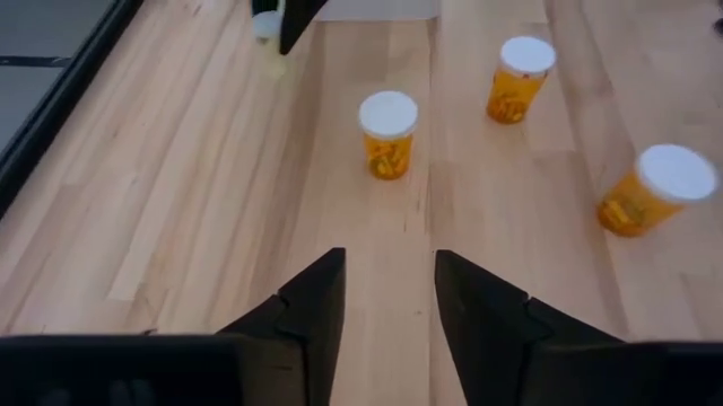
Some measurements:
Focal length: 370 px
how far left or right do the fingers have to go to be in line with the cap at (528, 55)
12.7 cm to the right.

If I want the jaws centered on the cap at (528, 55) vertically in the wrist view, how far up or down do I go?
7.1 cm up.

How much more forward travel do the fingers need to be level with the cap at (528, 55)?
23.5 cm.

from the fingertips, is the small bottle at (388, 111) under 50 cm away
(Y/N)
Y.

